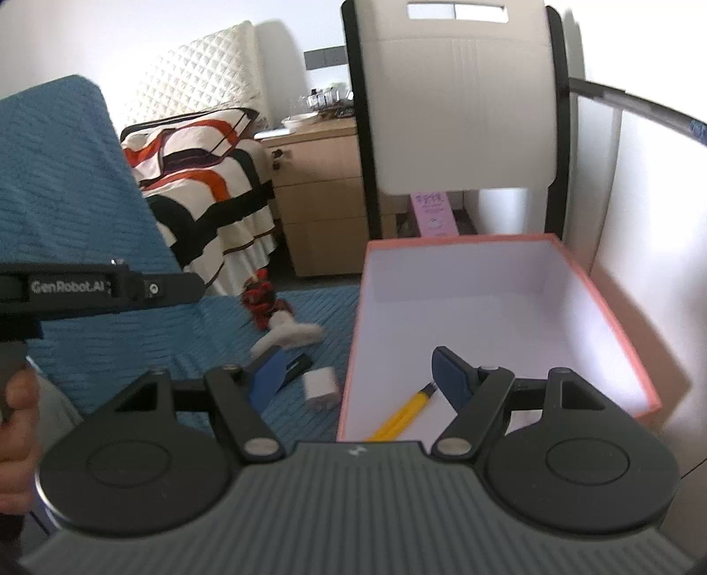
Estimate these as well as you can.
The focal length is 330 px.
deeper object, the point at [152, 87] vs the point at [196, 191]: the point at [152, 87]
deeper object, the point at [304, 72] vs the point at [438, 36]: the point at [304, 72]
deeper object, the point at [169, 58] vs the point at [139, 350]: the point at [169, 58]
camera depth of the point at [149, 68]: 40.7 inches
